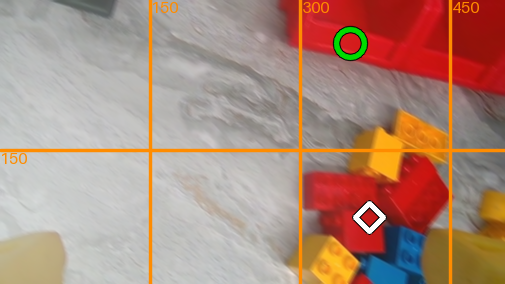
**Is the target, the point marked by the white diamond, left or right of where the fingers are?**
Right

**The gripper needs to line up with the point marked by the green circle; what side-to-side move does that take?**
Right by 10.1 centimeters

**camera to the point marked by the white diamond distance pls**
29.5 centimeters

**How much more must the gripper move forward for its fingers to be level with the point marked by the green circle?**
25.8 centimeters

